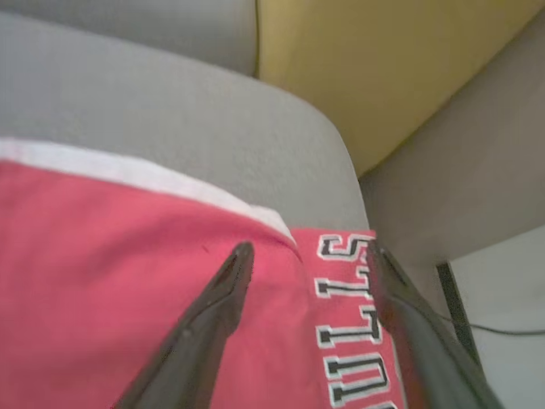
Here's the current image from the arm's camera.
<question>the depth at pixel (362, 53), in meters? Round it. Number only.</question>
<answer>0.37</answer>
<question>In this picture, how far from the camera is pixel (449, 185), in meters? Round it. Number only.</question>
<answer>0.46</answer>
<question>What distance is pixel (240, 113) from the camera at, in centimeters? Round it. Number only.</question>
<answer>28</answer>
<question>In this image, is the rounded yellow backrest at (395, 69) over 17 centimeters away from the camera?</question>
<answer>Yes</answer>
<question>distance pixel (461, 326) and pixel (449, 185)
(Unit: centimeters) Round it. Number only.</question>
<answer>45</answer>
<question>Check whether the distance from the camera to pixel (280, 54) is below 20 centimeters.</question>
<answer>No</answer>
